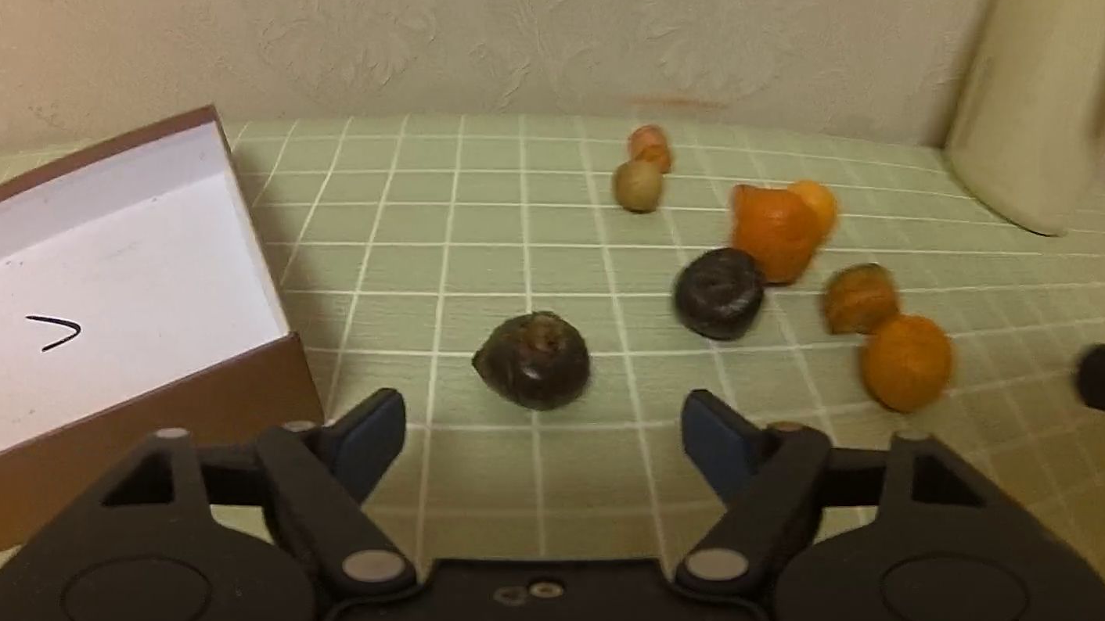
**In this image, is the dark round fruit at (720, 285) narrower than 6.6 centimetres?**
yes

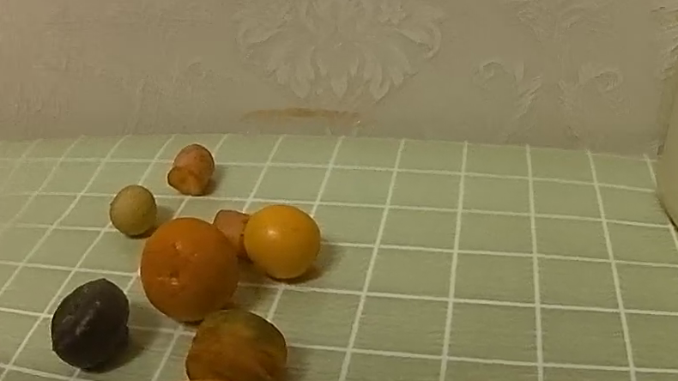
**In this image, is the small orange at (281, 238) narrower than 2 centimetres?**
no

